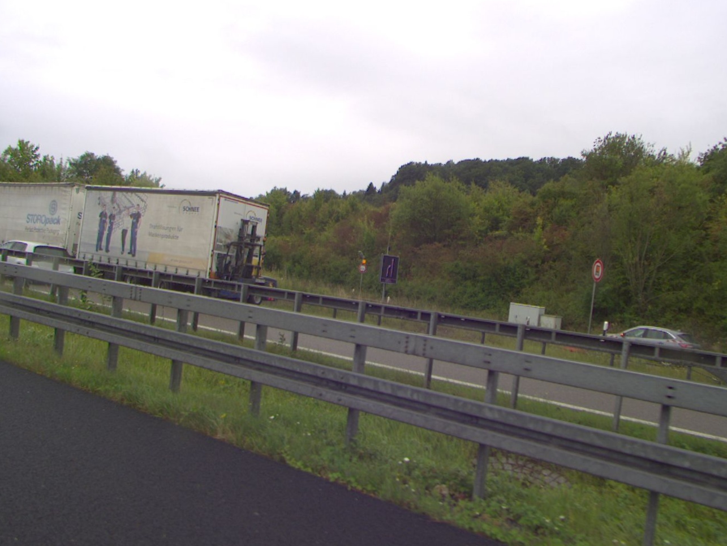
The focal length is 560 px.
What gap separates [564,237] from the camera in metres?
41.9

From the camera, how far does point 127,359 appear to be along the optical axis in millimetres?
9745

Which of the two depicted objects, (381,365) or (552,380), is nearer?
(552,380)

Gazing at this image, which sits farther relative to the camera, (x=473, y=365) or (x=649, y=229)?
(x=649, y=229)

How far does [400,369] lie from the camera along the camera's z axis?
9670 mm

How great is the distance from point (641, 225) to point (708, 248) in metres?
5.64

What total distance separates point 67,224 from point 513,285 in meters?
30.2

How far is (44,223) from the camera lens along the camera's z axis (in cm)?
2572

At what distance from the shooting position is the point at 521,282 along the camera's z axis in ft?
139

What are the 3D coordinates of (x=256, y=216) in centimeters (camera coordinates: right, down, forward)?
(-382, -196, 2018)

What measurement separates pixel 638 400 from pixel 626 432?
3.42 meters

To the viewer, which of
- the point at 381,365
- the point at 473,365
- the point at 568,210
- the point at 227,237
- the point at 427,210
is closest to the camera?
the point at 473,365

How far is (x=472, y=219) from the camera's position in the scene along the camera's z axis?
53426mm

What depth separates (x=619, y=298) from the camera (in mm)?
35496

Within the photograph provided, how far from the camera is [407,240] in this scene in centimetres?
5878

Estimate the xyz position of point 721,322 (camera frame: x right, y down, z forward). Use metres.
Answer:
(19.12, 2.55, 29.16)

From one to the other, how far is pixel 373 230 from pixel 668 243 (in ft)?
112

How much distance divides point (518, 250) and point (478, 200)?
1838cm

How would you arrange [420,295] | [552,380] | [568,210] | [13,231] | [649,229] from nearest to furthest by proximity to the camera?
[552,380]
[13,231]
[649,229]
[568,210]
[420,295]

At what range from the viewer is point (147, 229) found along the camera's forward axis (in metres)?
21.5

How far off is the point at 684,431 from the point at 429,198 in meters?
52.4

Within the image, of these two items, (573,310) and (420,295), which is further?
(420,295)

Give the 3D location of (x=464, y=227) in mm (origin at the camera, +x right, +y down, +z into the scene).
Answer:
(10344, -4413, 57044)
